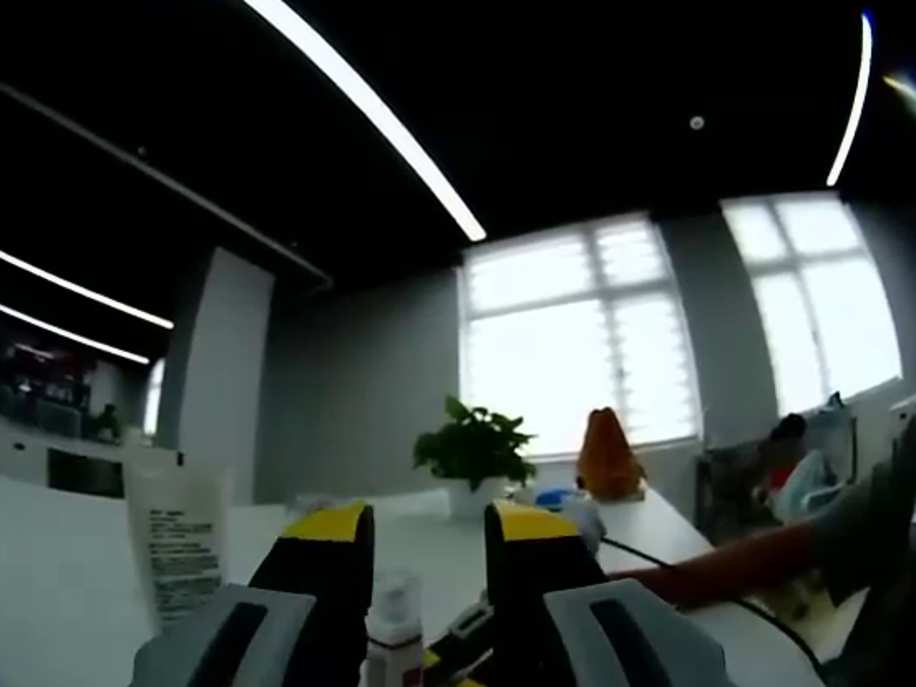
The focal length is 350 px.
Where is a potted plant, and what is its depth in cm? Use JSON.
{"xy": [472, 452], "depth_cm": 94.3}
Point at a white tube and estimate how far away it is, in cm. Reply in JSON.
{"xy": [176, 505], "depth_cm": 11.9}
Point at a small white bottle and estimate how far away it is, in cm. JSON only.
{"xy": [394, 646], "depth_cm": 14.1}
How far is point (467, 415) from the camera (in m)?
1.071
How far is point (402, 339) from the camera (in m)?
3.011
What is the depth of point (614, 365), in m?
2.177
